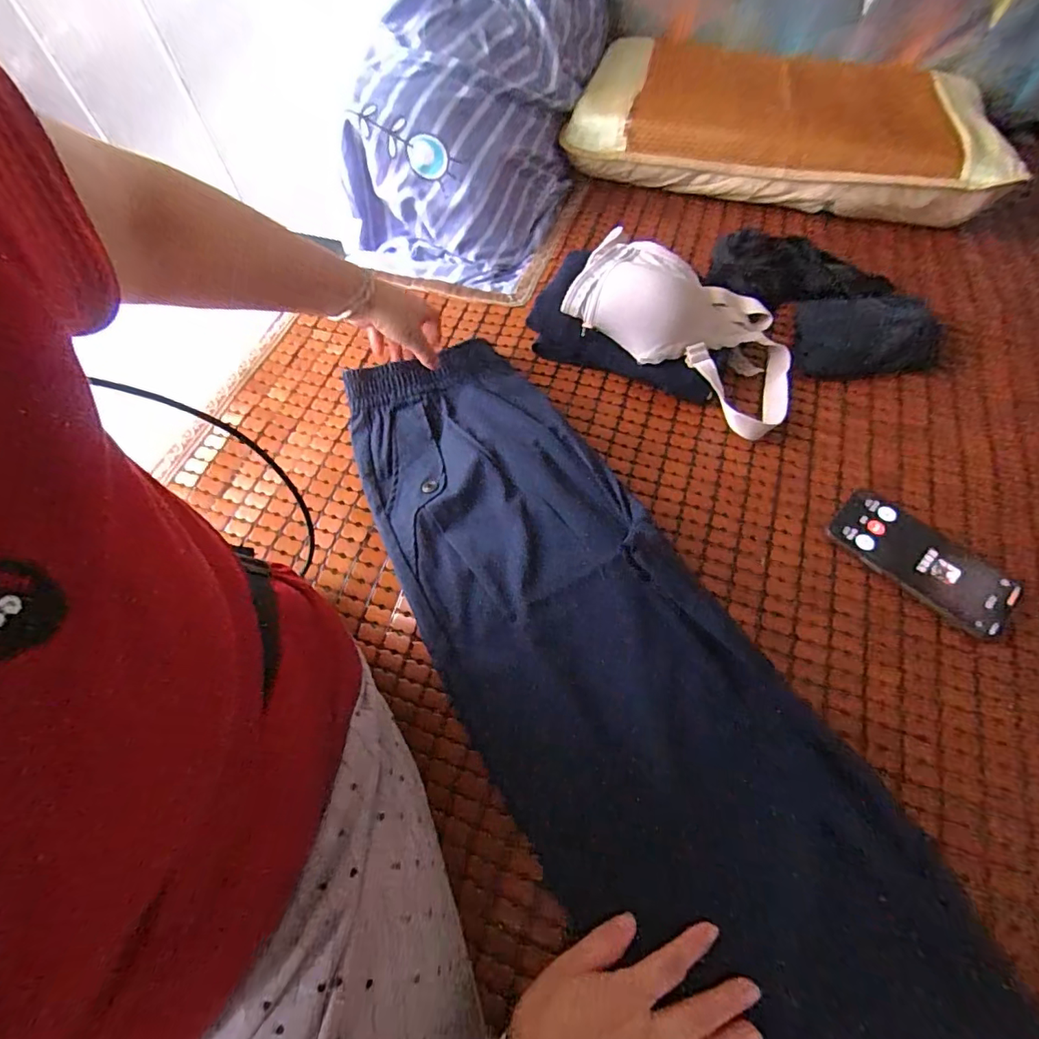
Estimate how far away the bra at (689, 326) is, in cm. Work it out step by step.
Edge pixels: (585, 262), (789, 403)
Real size parallel to the image plane ~ 29.0 cm
Apparent size = sqrt((789 - 585)**2 + (403 - 262)**2) = 248 px
Focal length ~ 510 px
Depth = focal length * real size / apparent size = 510 * 29.0 / 248 = 59.6 cm
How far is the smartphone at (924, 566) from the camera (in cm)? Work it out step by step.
Edge pixels: (837, 509), (1010, 619)
Real size parallel to the image plane ~ 19.7 cm
Apparent size = sqrt((1010 - 837)**2 + (619 - 509)**2) = 205 px
Depth = focal length * real size / apparent size = 510 * 19.7 / 205 = 49.0 cm
